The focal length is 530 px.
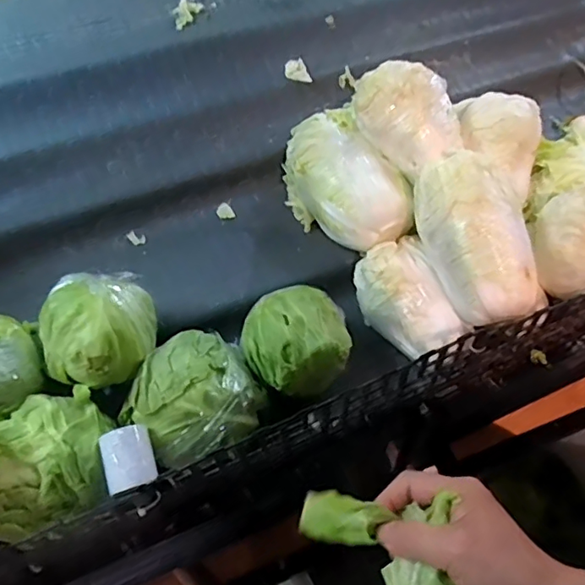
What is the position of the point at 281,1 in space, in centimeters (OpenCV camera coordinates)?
(-1.5, -42.7, 78.3)

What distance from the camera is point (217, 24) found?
2.494ft

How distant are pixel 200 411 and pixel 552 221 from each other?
417 millimetres

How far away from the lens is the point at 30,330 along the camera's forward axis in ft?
1.788

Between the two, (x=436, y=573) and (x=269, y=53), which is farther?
(x=269, y=53)

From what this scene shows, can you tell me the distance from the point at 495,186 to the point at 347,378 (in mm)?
258

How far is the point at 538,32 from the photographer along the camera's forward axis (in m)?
0.824

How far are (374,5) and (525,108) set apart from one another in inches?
12.66

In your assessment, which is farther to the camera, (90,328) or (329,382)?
(329,382)

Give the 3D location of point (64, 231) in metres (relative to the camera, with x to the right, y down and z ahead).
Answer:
(-0.290, -0.078, 0.680)

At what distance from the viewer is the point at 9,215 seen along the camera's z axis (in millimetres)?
673

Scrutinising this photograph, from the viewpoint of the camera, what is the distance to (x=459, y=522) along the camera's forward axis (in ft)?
1.043

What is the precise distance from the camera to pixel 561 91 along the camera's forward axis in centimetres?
83.3

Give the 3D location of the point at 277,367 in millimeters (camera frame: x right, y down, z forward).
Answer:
(-14, 71, 508)

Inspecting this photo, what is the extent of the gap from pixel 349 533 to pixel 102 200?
20.47 inches

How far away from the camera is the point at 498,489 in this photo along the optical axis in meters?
1.210

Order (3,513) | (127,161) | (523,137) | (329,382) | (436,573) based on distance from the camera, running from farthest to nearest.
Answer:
(127,161)
(523,137)
(329,382)
(3,513)
(436,573)

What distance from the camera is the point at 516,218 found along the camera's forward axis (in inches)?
21.22

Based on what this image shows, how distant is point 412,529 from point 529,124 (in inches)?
19.63

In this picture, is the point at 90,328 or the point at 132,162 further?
the point at 132,162

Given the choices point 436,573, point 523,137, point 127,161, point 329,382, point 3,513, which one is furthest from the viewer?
point 127,161

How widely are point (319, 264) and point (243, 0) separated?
1.414ft

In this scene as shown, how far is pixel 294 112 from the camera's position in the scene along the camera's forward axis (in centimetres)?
74.8
